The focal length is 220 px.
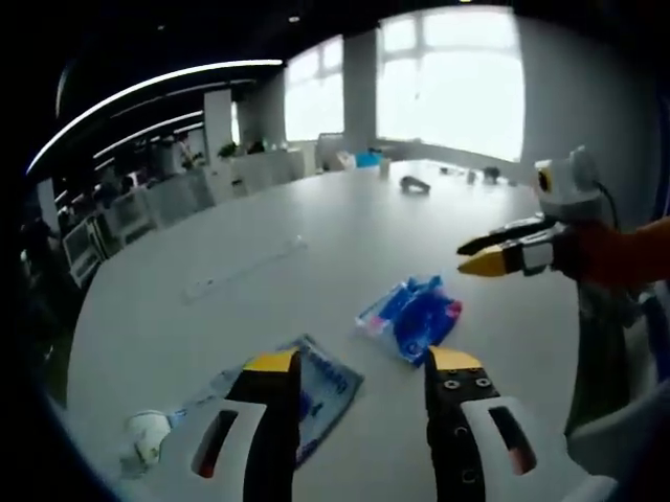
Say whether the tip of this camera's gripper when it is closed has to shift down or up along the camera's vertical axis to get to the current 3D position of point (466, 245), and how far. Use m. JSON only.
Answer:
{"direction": "up", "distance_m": 0.065}

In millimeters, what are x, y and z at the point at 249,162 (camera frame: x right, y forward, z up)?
(-717, 1278, 643)

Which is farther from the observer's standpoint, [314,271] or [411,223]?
[411,223]

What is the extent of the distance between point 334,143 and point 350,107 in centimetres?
134.6

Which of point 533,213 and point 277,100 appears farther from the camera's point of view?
point 277,100

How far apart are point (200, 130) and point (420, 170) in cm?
533.5

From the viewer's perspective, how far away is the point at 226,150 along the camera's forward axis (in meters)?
2.667

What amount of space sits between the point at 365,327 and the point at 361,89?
3035mm

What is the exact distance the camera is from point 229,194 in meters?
2.595

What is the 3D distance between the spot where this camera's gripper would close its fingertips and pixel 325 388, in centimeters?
12.4

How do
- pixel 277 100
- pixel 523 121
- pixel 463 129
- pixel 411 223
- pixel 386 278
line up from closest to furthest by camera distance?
pixel 386 278 < pixel 411 223 < pixel 523 121 < pixel 463 129 < pixel 277 100

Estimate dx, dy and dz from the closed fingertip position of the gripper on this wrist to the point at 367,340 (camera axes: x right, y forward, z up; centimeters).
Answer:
(1.8, 15.0, -5.7)

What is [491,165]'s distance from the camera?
171.6cm

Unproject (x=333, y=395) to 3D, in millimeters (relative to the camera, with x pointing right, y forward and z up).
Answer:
(-23, 199, -144)

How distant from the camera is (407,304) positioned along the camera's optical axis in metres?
0.276

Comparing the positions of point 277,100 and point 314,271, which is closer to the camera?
point 314,271

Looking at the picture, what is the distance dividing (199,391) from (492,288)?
0.483 meters

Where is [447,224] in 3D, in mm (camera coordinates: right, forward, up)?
(253, 575, 93)

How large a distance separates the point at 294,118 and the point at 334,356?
13.893 ft

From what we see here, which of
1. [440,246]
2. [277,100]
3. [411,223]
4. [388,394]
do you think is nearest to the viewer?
[388,394]

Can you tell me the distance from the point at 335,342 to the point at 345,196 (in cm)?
61.1

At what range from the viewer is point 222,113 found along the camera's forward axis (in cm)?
363.6

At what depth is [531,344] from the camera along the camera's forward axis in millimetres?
232

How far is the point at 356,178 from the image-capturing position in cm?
103.4

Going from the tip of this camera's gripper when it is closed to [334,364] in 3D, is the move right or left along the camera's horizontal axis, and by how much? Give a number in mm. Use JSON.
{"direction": "left", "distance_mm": 21}

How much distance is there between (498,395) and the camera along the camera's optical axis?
6.0 centimetres

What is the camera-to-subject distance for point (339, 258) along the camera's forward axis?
0.437 meters
